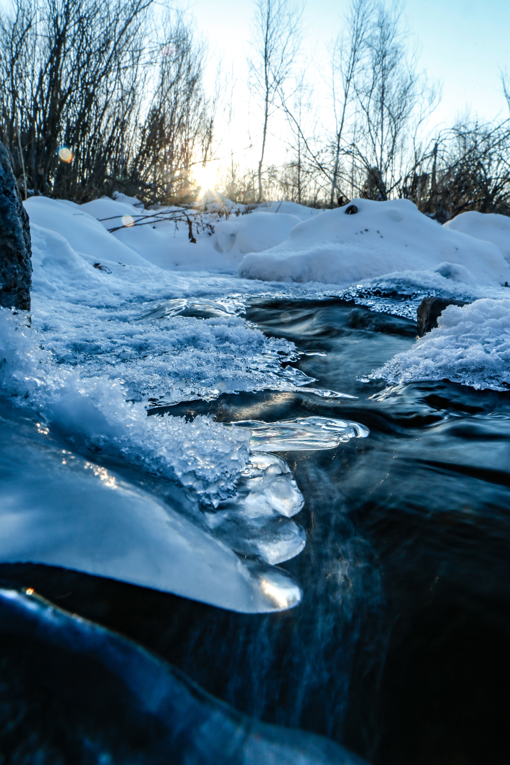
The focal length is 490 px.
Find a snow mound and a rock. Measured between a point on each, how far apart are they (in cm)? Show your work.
Snow mound: pixel (80, 230), depth ≈ 170.1 cm
Rock: pixel (433, 312), depth ≈ 105.0 cm
Gap in the image plane ≈ 105.7 cm
Depth gap = 170.1 − 105.0 = 65.1 cm
Straight-line distance = √(gap in the image plane² + depth gap²) = √(105.7² + 65.1²) = 124.1 cm
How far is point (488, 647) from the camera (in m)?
0.403
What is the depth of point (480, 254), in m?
1.923
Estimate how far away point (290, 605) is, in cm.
42.5
